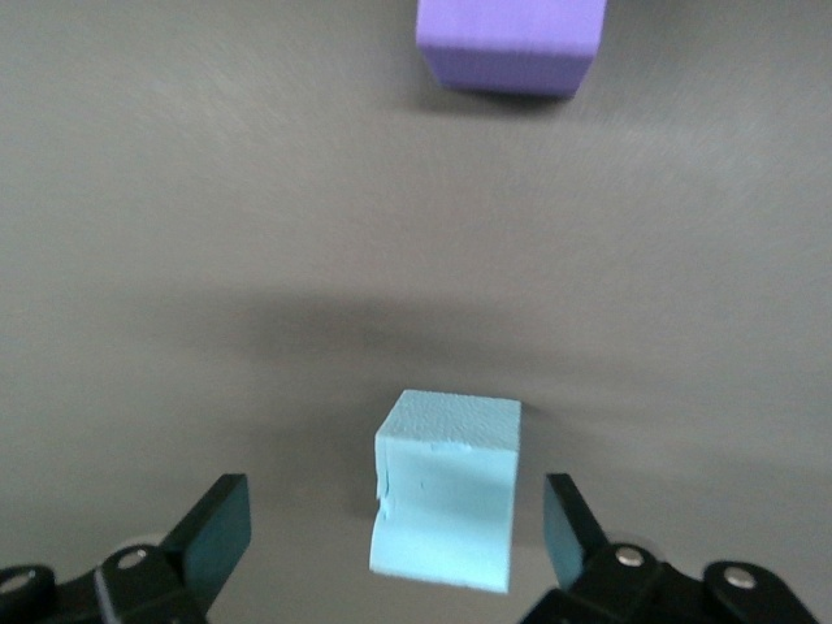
**How far is it from the blue block at 449,501 over to the purple block at 510,42?**
6.6 in

**What depth would a depth sensor at the camera report for the purple block at 510,42?**
6.7 in

**The blue block at 449,501: how long?**
3.3 in

**To pick up the blue block at 449,501, how wide is it across?**
2.1 in

